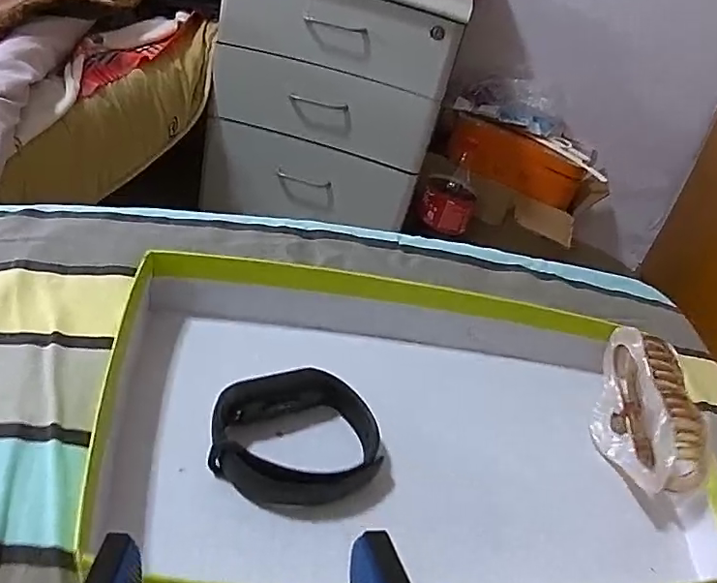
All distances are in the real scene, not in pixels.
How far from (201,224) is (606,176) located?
3.816ft

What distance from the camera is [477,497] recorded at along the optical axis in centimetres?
23.1

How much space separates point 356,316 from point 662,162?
4.329 feet

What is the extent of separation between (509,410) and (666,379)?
8.2 cm

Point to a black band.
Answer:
[299,435]

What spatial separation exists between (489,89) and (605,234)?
48.1cm

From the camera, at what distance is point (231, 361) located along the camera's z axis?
0.252 meters

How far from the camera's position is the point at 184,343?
25.4 cm

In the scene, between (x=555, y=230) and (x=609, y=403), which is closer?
(x=609, y=403)

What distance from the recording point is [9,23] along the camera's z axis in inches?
24.02

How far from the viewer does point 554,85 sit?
1285 mm

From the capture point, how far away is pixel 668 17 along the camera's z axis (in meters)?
1.128

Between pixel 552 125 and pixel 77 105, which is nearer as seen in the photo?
pixel 77 105

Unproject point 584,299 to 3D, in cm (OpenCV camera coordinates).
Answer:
(15.4, 0.1, 38.4)

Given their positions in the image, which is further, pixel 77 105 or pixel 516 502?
pixel 77 105

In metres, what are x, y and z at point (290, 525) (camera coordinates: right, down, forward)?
(-0.022, 0.082, 0.197)

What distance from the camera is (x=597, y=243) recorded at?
4.804ft

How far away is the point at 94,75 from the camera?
0.760 m
